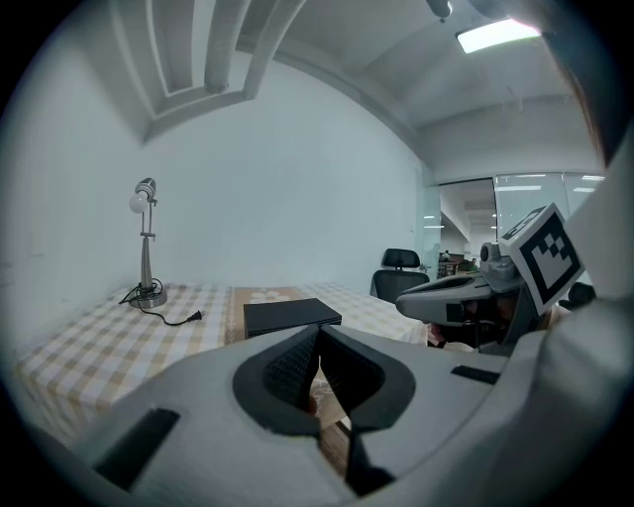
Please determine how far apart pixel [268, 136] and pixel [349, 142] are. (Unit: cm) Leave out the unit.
65.0
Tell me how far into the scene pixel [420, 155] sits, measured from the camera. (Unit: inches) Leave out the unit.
69.3
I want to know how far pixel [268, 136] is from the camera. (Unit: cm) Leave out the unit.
71.4
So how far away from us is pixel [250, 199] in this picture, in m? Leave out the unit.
0.707
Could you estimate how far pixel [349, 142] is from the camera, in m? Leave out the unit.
1.018
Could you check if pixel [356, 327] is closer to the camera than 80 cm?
yes
